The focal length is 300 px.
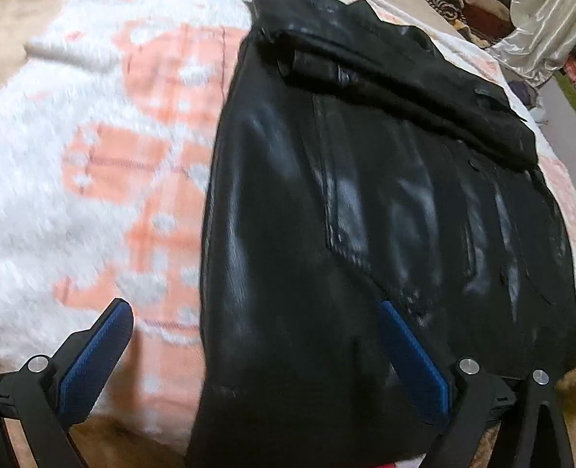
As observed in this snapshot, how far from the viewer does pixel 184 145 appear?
0.483 feet

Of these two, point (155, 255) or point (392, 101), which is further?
point (392, 101)

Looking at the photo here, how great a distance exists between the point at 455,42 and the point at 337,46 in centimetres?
74.8

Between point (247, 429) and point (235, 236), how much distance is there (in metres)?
0.079

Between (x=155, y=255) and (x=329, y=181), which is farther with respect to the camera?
(x=329, y=181)

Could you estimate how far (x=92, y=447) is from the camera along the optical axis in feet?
0.262

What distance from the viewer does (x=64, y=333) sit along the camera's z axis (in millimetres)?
96

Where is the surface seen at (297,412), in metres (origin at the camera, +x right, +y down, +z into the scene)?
(0.006, 0.071, 0.105)

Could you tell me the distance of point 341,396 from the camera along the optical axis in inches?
4.50

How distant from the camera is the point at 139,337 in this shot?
0.109m

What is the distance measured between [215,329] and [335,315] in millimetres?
53

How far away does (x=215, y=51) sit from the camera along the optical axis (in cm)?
20.8

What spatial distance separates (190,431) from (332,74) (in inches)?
9.89

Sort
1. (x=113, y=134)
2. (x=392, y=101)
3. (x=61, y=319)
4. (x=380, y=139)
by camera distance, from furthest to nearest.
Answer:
(x=392, y=101) > (x=380, y=139) > (x=113, y=134) > (x=61, y=319)

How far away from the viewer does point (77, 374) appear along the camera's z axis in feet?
0.195

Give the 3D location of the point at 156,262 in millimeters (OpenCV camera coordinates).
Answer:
(-57, 13, 121)

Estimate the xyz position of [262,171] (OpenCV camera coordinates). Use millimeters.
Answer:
(-12, -30, 140)

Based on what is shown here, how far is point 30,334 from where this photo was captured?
88mm

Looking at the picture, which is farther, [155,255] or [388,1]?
[388,1]

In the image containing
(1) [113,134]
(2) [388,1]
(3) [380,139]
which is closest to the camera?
(1) [113,134]

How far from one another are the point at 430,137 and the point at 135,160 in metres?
0.228

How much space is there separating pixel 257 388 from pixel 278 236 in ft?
0.210

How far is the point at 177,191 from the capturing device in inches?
5.32
